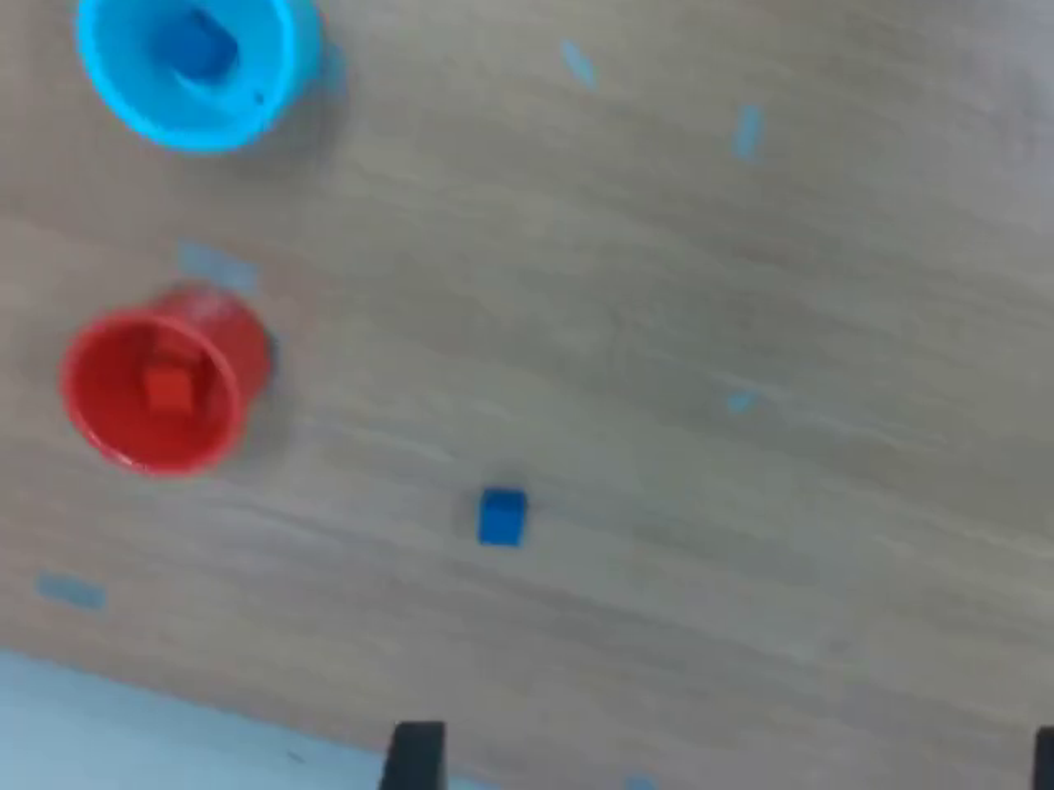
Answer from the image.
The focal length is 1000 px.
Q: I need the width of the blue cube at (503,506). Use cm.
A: approximately 2.6 cm
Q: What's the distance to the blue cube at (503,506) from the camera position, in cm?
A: approximately 59.0 cm
